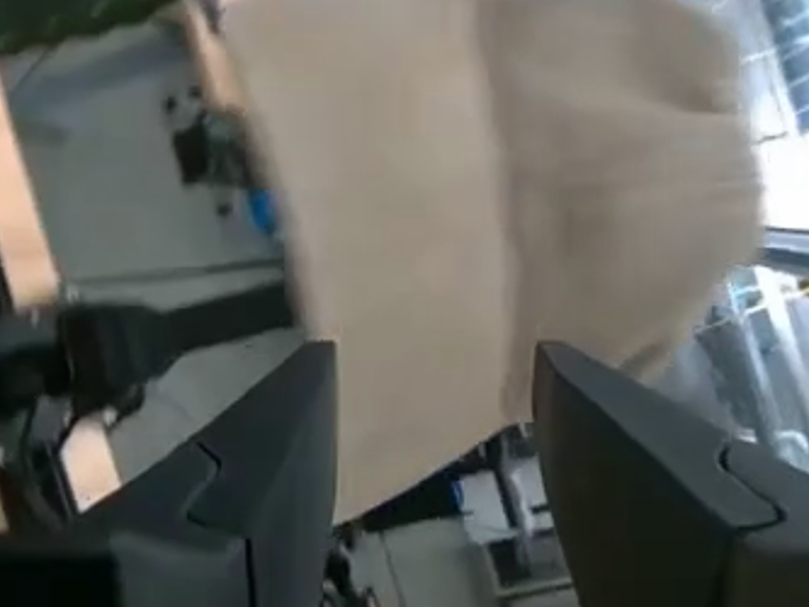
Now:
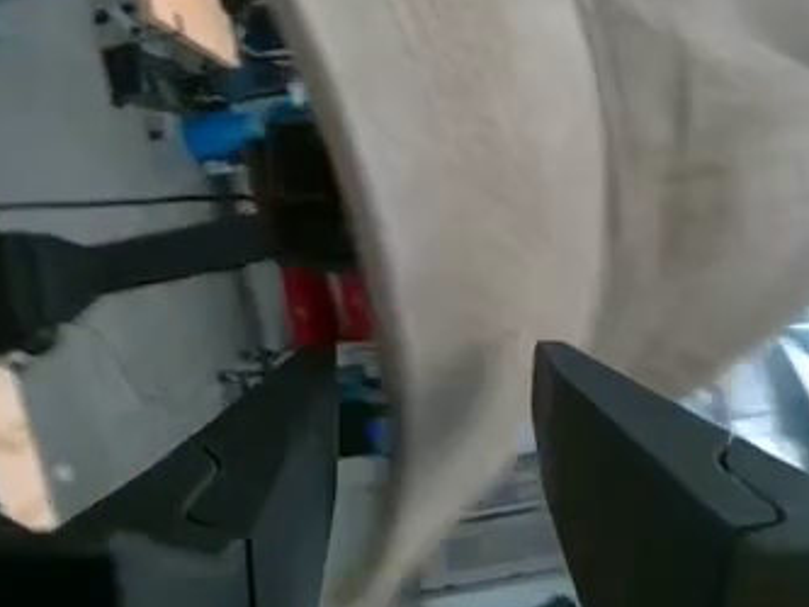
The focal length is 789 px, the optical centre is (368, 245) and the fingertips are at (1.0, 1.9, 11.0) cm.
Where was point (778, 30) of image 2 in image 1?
[654, 83]
